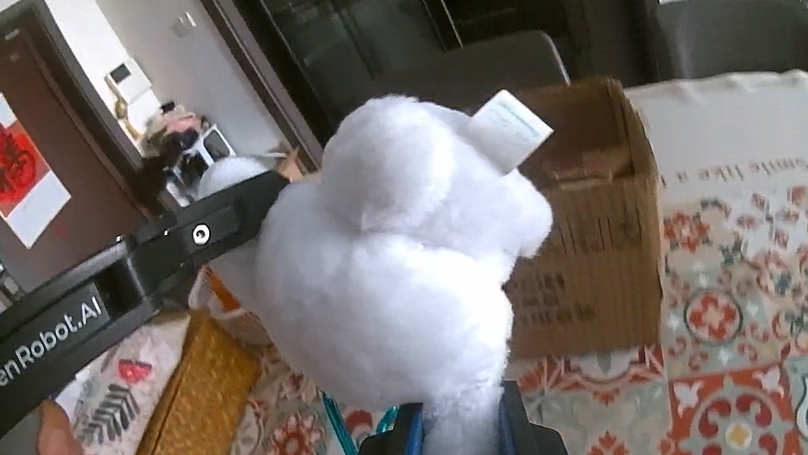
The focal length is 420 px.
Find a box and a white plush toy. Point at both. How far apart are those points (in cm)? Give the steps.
Box: pixel (592, 288), depth ≈ 24.5 cm
White plush toy: pixel (377, 270), depth ≈ 10.1 cm
Difference in the image plane ≈ 10.1 cm
Depth difference = 24.5 − 10.1 = 14.4 cm
Straight-line distance = √(difference in the image plane² + depth difference²) = √(10.1² + 14.4²) = 17.6 cm
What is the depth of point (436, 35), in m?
1.34
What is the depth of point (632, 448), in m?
0.25
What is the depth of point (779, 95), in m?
0.42
